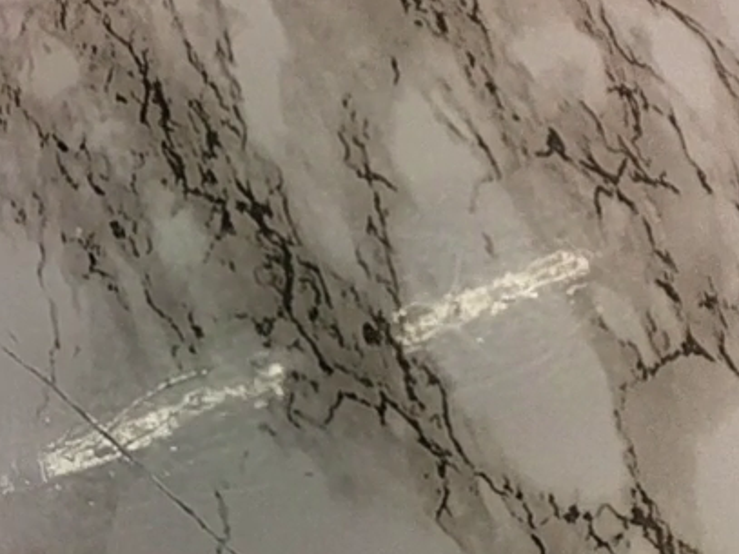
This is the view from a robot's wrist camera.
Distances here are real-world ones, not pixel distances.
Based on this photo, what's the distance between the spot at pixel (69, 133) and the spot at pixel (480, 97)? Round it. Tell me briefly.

Just about 3 in.

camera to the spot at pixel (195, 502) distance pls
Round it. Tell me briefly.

That's 4 in.

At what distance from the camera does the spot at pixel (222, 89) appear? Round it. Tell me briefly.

Roughly 4 in.

